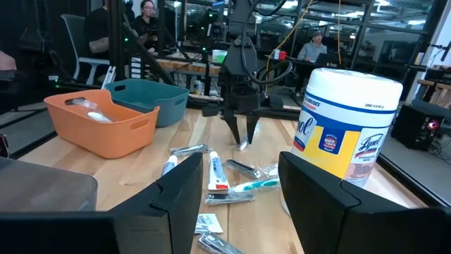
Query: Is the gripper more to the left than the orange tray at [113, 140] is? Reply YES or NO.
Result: NO
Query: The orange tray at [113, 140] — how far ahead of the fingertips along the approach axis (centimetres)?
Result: About 27.3 cm
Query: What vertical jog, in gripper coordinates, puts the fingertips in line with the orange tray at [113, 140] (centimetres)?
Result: Down: 10.5 cm
